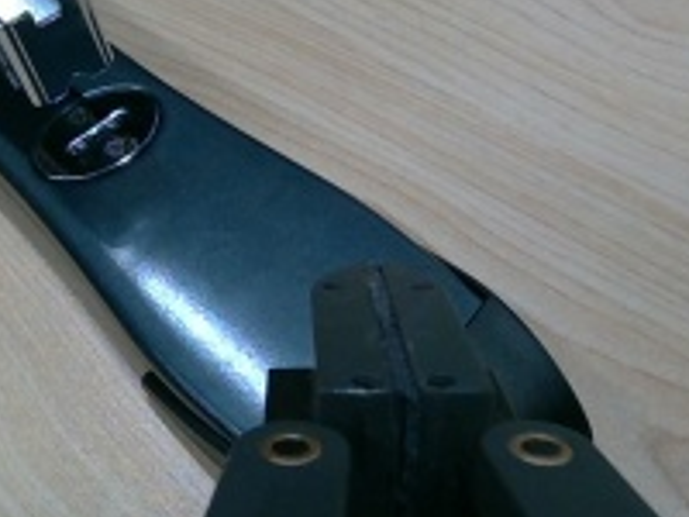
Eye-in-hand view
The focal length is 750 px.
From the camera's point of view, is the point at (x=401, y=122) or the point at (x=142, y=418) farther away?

point at (x=401, y=122)

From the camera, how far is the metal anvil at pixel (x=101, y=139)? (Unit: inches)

5.9

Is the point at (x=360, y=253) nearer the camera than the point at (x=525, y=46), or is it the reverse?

point at (x=360, y=253)

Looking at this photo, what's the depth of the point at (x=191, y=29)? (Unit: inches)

7.7

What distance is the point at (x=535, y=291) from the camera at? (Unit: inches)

5.5

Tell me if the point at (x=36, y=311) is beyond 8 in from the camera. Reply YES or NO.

NO

